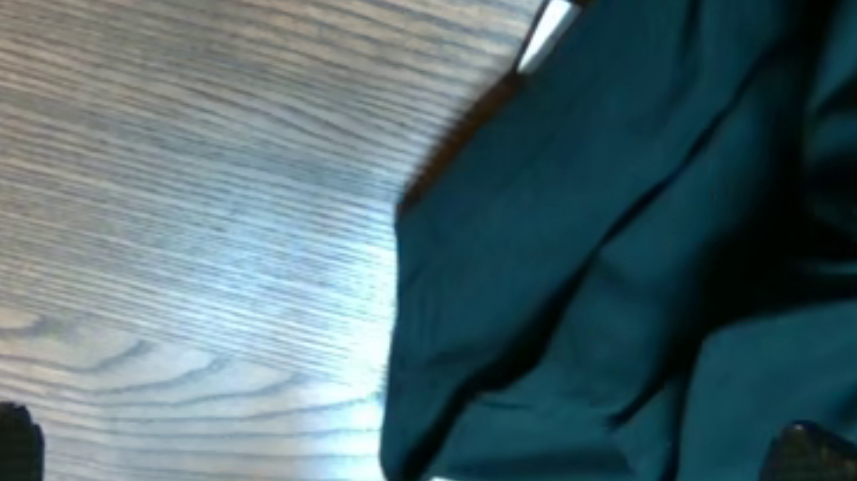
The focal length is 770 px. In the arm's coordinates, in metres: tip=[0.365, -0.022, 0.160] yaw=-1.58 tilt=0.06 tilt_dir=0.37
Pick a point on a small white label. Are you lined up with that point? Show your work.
Small white label: pixel (545, 31)
Where the gripper would land: (418, 81)
Offset right in the picture ≈ 0.040 m
Offset up in the picture ≈ 0.017 m
Picture right, in the arm's axes = (cos(yaw), sin(yaw)) = (cos(-1.58), sin(-1.58)) = (-0.009, -1.000)
Picture up, in the arm's axes = (-sin(yaw), cos(yaw)) = (1.000, -0.009)
Move = offset right · picture right + offset up · picture up = 0.040 · (-0.009, -1.000) + 0.017 · (1.000, -0.009) = (0.017, -0.040) m
Goal = tip + move = (0.365, -0.022) + (0.017, -0.040) = (0.382, -0.062) m
Length of the move = √(0.017² + (-0.040)²) = 0.043 m
Lined up (within 0.02 m)? 0.043 ≥ 0.02, so no
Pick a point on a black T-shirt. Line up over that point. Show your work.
Black T-shirt: pixel (780, 156)
Where the gripper would land: (418, 81)
Offset right in the picture ≈ 0.115 m
Offset up in the picture ≈ -0.019 m
Picture right, in the arm's axes = (cos(yaw), sin(yaw)) = (cos(-1.58), sin(-1.58)) = (-0.009, -1.000)
Picture up, in the arm's axes = (-sin(yaw), cos(yaw)) = (1.000, -0.009)
Move = offset right · picture right + offset up · picture up = 0.115 · (-0.009, -1.000) + (-0.019) · (1.000, -0.009) = (-0.020, -0.115) m
Goal = tip + move = (0.365, -0.022) + (-0.020, -0.115) = (0.345, -0.137) m
Length of the move = √((-0.020)² + (-0.115)²) = 0.117 m
Lined up already (within 0.02 m)? 0.117 ≥ 0.02, so no
